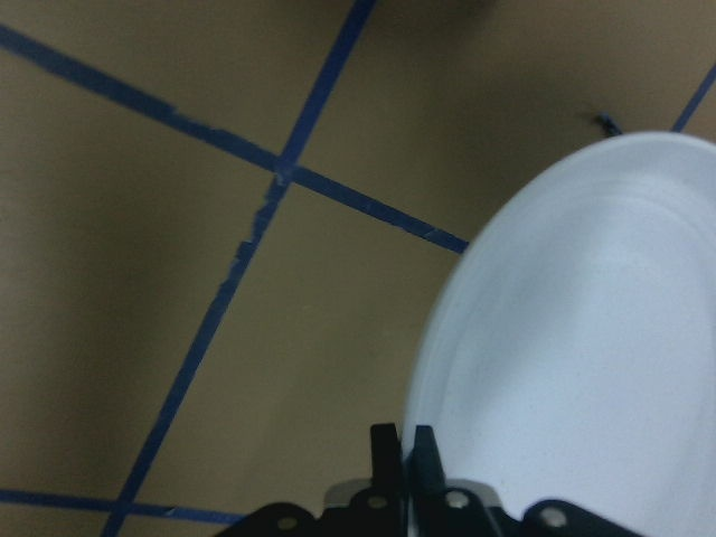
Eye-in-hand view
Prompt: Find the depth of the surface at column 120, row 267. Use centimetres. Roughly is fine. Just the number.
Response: 30

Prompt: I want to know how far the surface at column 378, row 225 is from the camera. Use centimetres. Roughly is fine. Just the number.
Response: 34

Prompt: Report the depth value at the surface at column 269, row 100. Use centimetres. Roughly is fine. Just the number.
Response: 28

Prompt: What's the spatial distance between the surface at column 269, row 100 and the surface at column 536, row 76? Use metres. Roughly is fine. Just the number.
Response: 0.17

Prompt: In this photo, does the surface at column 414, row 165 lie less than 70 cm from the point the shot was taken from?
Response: Yes

